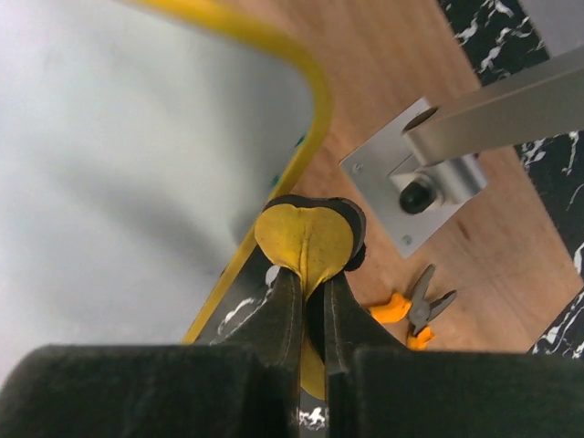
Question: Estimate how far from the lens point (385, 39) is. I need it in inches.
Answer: approximately 12.7 inches

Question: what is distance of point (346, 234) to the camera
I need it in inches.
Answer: approximately 4.7 inches

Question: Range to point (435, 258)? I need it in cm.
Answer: approximately 34.1 centimeters

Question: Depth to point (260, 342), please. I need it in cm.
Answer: approximately 7.9 centimeters

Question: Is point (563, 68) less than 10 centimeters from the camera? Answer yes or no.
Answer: no

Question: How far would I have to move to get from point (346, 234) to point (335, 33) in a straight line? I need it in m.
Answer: approximately 0.242 meters

